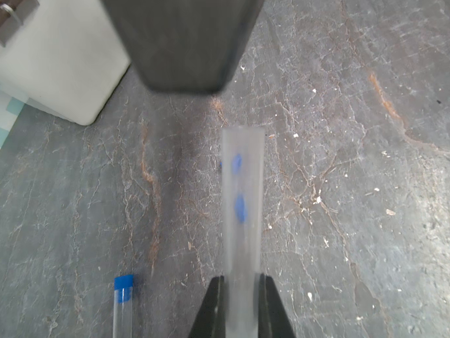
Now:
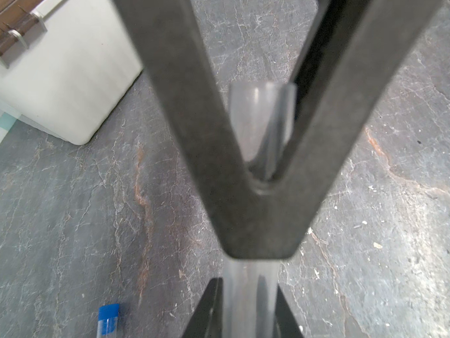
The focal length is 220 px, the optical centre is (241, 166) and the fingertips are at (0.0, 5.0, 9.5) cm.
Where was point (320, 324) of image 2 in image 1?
[329, 290]
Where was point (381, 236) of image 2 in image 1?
[394, 203]
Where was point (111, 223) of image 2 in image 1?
[121, 200]
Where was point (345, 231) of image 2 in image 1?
[355, 199]
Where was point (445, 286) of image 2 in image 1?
out of view
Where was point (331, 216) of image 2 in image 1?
[341, 184]
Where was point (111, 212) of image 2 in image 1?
[120, 190]
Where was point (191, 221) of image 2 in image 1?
[198, 195]
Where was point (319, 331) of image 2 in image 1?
[328, 297]
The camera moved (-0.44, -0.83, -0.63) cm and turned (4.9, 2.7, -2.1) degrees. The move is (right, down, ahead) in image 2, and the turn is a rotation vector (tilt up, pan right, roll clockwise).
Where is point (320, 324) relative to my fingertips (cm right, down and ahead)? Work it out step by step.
Same point in image 1: (329, 290)
Lens distortion: small
With the camera's turn undone = (329, 290) rotated by (-4.9, -2.7, 2.1) degrees = (317, 317)
Parallax in y = 317 - 324 = -7 px, too small to triangulate
Estimated depth: about 16.9 cm
Right of the camera: about 6.1 cm
Down from the camera: about 11.3 cm
From the fingertips = (right, down, depth) - fingertips = (6.1, 11.3, 16.9) - (0.0, 5.0, 9.5) = (6.1, 6.3, 7.4) cm
Would closing now pinch that exact spot? no
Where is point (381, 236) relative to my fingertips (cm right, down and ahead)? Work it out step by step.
Same point in image 1: (394, 203)
Lens distortion: small
With the camera's turn undone = (394, 203) rotated by (-4.9, -2.7, 2.1) degrees = (380, 227)
Parallax in y = 227 - 236 = -9 px, too small to triangulate
Estimated depth: about 18.6 cm
Right of the camera: about 11.8 cm
Down from the camera: about 5.6 cm
From the fingertips = (right, down, depth) - fingertips = (11.8, 5.6, 18.6) - (0.0, 5.0, 9.5) = (11.8, 0.6, 9.1) cm
Would closing now pinch that exact spot? no
